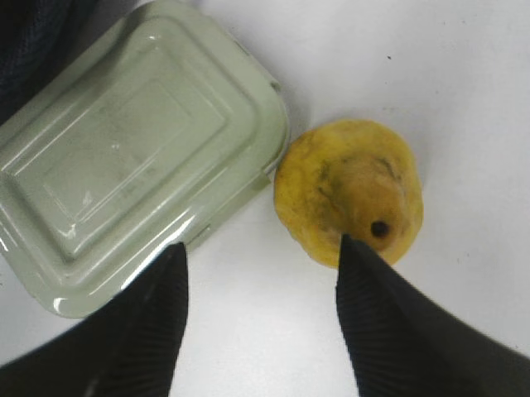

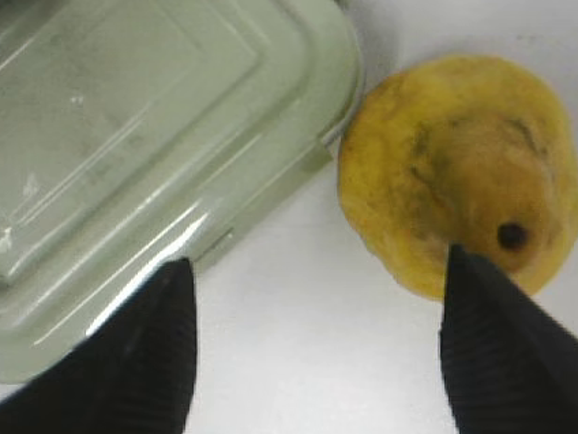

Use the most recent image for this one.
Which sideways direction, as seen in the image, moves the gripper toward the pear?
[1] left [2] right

2

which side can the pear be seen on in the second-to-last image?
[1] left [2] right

2

